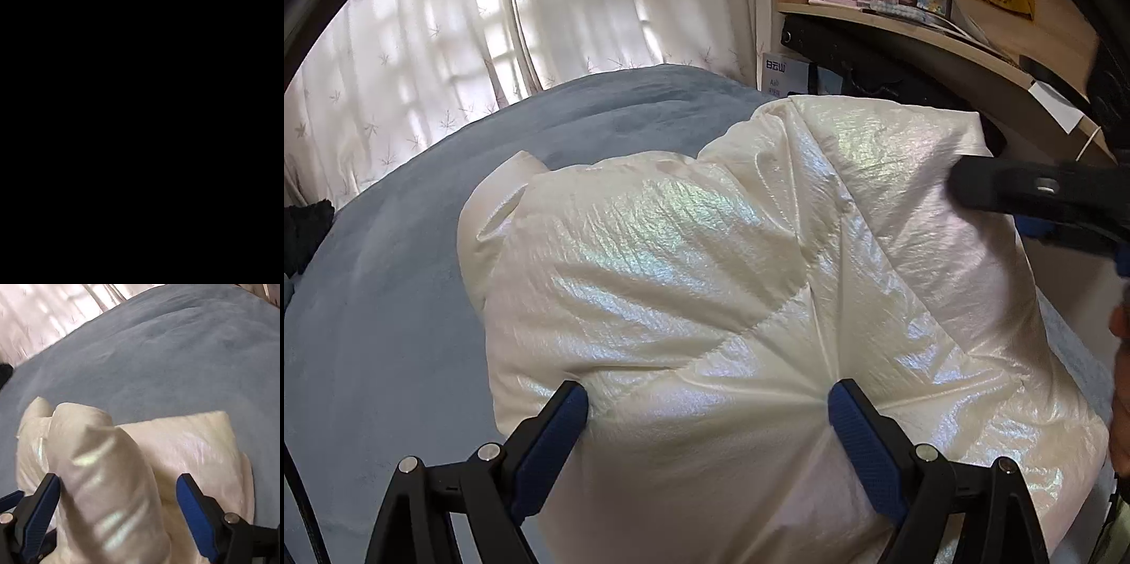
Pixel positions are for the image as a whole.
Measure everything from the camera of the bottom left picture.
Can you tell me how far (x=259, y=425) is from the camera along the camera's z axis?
27.6cm

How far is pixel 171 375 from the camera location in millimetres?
442

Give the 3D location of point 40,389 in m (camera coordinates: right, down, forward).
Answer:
(-0.387, -0.135, 0.743)

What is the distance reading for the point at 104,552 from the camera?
105 mm

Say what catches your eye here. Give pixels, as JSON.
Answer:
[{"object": "sleeve", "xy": [103, 493]}]

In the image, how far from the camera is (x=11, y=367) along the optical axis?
1144mm

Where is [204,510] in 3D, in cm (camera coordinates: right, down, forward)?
(2.9, 3.8, 8.3)

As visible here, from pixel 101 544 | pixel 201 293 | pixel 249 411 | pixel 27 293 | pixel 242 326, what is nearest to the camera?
pixel 101 544

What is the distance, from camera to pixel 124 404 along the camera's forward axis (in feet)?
1.483

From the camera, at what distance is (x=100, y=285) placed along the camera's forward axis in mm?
988

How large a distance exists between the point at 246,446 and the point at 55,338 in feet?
4.276

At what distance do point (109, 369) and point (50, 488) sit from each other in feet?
1.703

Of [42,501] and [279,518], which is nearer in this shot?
[42,501]

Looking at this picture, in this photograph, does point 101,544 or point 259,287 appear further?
point 259,287

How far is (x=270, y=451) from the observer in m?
0.244

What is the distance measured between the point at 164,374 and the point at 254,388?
0.675 feet

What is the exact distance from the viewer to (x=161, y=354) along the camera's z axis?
512 millimetres

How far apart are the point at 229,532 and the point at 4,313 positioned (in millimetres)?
1506
